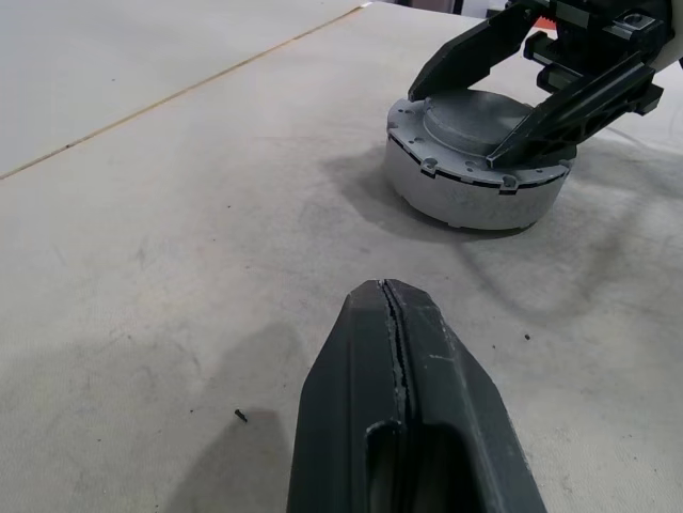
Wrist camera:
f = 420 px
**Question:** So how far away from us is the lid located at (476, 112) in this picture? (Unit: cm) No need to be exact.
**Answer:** 21 cm

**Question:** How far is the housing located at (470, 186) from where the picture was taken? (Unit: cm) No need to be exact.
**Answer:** 19 cm

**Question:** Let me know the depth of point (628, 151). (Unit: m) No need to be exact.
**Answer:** 0.28 m

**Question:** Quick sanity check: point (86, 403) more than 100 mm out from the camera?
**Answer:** Yes

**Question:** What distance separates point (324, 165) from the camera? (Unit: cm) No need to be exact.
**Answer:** 24 cm

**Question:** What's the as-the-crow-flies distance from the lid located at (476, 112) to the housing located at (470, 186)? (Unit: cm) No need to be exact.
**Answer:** 5 cm

